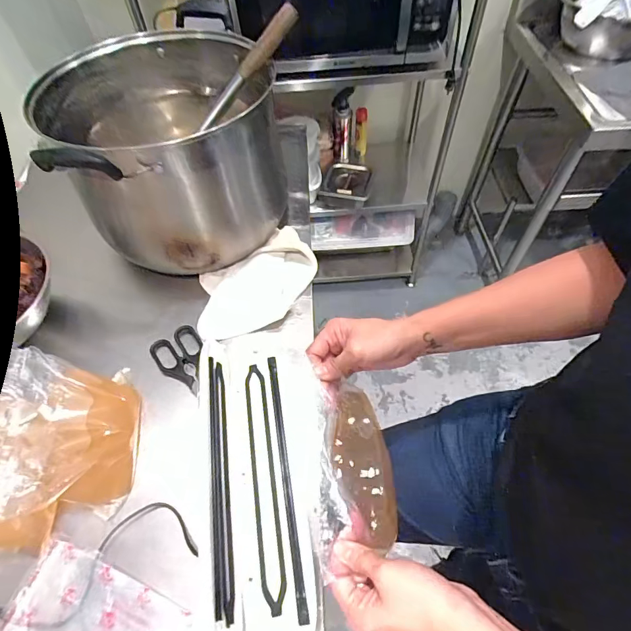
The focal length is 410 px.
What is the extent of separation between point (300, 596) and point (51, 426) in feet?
1.065

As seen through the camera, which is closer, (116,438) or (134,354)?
(116,438)

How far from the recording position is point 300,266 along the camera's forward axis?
68.5cm

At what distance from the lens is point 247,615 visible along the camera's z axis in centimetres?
39.4

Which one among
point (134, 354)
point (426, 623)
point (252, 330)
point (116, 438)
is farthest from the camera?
point (134, 354)

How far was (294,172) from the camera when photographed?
1.107m

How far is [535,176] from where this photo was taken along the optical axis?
1.552 metres

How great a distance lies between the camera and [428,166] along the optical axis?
1627 millimetres

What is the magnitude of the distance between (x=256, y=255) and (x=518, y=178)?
131.7 centimetres

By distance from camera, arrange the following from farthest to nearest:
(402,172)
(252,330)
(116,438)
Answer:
(402,172)
(252,330)
(116,438)

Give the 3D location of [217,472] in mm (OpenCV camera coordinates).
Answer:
(-107, 171, 443)

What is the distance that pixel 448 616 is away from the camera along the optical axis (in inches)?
11.12

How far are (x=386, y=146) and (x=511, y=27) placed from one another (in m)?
0.498

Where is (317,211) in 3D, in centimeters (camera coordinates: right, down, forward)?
(0.5, -33.4, 131.1)

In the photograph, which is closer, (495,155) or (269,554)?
(269,554)

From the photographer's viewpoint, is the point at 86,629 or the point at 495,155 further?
the point at 495,155

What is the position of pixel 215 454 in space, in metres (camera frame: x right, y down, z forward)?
(-0.111, 0.154, 0.451)

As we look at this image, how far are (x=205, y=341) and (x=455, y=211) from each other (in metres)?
1.407

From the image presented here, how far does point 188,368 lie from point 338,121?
1.047m

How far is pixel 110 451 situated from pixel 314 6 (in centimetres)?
104.6

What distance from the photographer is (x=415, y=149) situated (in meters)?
1.557

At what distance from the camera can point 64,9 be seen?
1030 millimetres

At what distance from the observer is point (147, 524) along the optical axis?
1.530 ft
